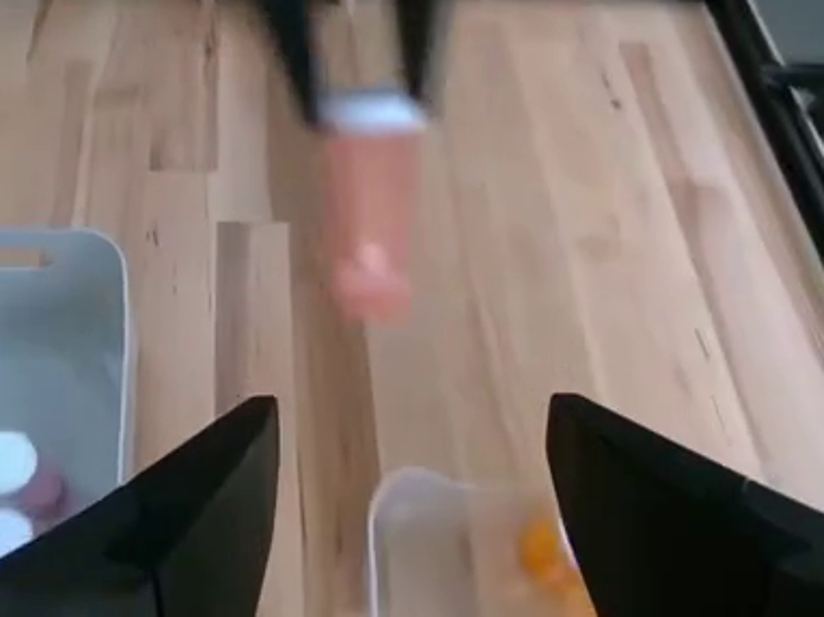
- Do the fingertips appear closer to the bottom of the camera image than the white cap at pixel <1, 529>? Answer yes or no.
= no
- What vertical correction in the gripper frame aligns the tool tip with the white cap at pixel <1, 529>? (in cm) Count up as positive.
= -13.0
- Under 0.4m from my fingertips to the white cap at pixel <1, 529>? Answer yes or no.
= yes
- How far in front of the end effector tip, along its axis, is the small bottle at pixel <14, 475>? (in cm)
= 15.3
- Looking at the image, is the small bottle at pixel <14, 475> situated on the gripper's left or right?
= left
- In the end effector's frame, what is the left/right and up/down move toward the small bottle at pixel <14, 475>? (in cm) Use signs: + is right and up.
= -15.7, -11.8
